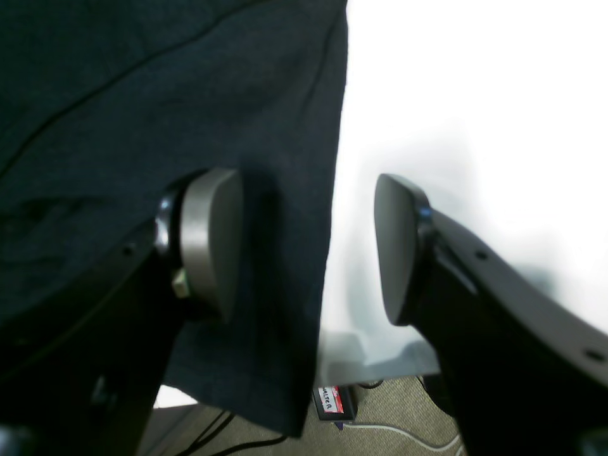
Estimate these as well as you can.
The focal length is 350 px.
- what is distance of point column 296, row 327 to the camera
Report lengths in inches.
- Somewhere near 5.6 in.
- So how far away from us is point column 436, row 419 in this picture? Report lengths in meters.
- I'd say 0.832 m.
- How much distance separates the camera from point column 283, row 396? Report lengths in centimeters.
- I'd estimate 14.3 cm.
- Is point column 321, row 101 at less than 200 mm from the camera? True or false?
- True.
